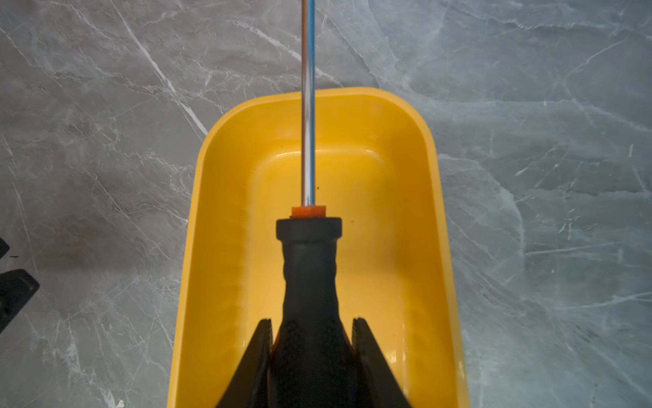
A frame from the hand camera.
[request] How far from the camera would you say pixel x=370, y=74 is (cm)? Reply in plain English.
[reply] The estimated depth of pixel x=370, y=74 from the camera is 24.3 centimeters.
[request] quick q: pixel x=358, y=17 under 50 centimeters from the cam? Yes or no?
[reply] Yes
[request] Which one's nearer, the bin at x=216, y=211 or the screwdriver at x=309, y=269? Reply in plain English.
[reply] Out of the bin at x=216, y=211 and the screwdriver at x=309, y=269, closest to the camera is the screwdriver.
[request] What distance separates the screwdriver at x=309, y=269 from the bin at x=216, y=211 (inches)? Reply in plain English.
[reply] The real-world distance between the screwdriver at x=309, y=269 and the bin at x=216, y=211 is approximately 5.1 inches.
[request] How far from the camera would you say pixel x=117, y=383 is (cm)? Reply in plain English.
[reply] Pixel x=117, y=383 lies at roughly 20.9 centimeters from the camera.
